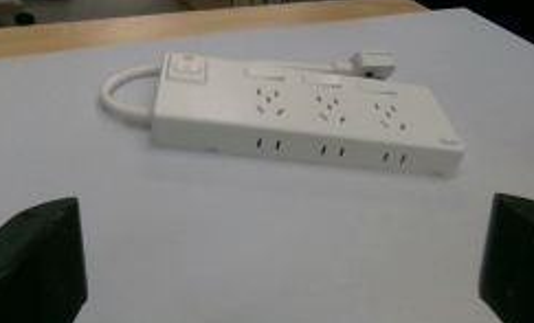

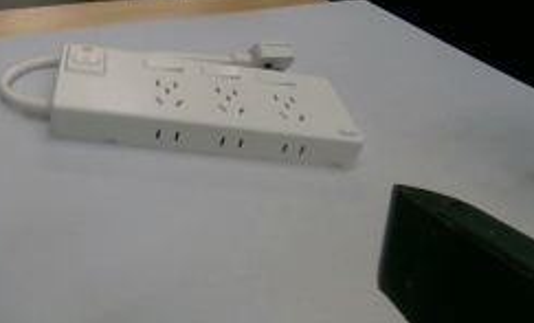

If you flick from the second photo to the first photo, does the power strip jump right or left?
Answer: Right.
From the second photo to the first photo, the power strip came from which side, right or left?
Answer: Left.
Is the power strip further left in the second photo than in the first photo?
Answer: Yes.
